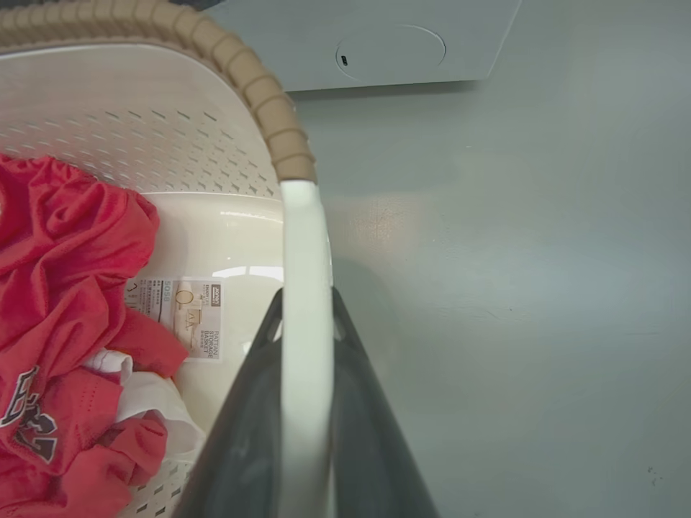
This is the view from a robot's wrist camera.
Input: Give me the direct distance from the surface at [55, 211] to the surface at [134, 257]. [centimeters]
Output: About 4.4 centimeters apart.
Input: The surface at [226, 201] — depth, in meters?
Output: Somewhere near 0.214 meters.
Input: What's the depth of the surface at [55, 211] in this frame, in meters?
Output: That's 0.168 meters.
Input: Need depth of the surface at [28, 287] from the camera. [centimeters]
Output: About 15.9 centimeters from the camera.
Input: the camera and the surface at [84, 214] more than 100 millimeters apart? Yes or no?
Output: Yes.
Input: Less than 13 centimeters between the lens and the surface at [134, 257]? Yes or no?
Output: No.
